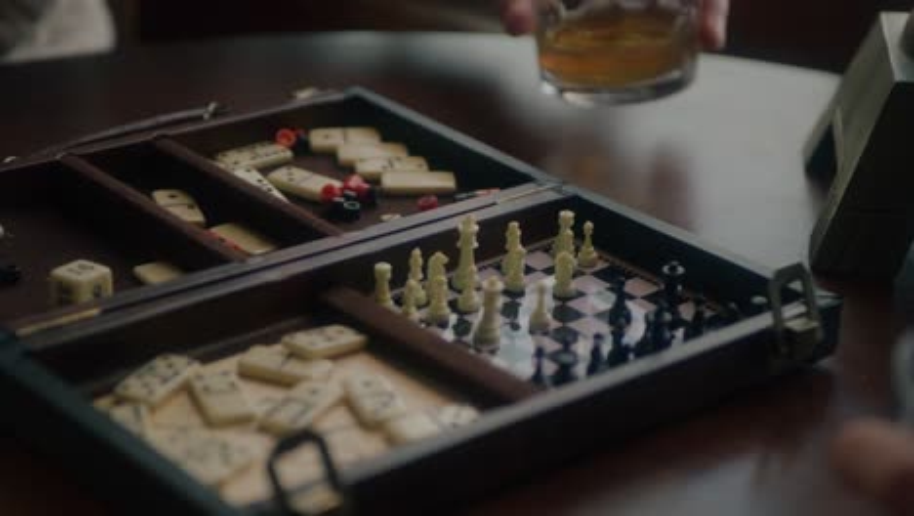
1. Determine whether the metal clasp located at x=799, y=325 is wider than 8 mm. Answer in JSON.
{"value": true}
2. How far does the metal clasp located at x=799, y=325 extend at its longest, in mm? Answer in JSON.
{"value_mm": 38}
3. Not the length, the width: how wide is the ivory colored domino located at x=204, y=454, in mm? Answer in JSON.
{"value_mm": 18}
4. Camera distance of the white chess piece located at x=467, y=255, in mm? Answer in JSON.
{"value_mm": 998}
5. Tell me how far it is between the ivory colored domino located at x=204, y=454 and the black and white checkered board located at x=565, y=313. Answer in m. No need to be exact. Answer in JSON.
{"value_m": 0.20}
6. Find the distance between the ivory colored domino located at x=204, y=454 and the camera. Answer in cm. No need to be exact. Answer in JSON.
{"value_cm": 84}
